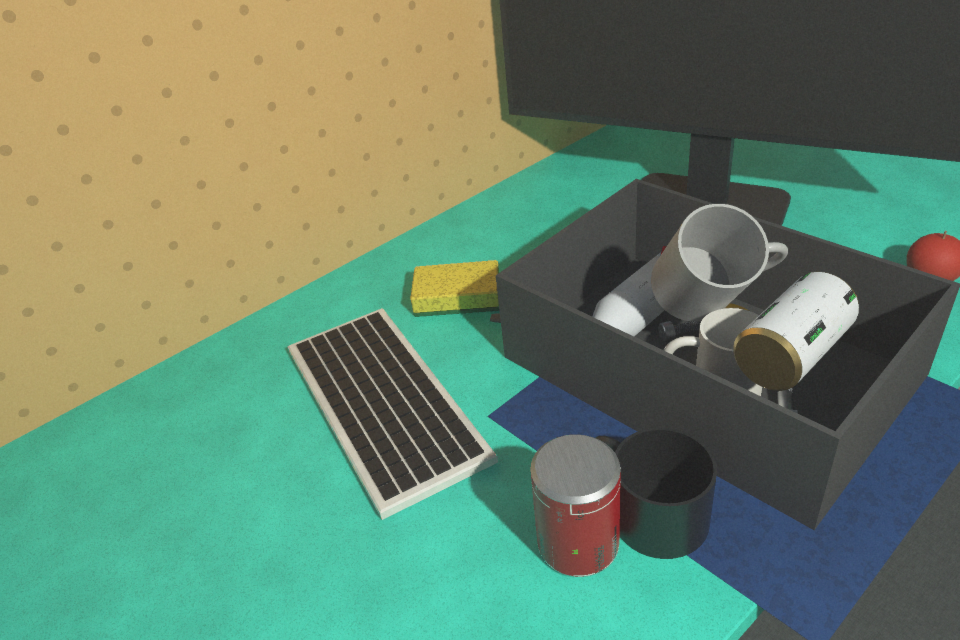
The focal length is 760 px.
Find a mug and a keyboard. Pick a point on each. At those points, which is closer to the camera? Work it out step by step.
Mug: pixel (664, 479), depth ≈ 73.9 cm
Keyboard: pixel (389, 412), depth ≈ 83.4 cm
Comparison: 73.9 < 83.4
Answer: mug
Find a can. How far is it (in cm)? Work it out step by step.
Position in the image: (796, 331)
Opposite edges: (749, 378), (844, 282)
Span in pixels = √((844 - 749)² + (378 - 282)²) = 135 px
Actual span ≈ 13.1 cm
Distance = focal length · actual span / span in pixels = 760 · 13.1 / 135 = 73.7 cm
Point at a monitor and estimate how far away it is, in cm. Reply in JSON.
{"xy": [743, 78], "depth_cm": 96.7}
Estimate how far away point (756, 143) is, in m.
1.26
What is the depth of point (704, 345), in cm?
76.7
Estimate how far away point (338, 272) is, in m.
1.09
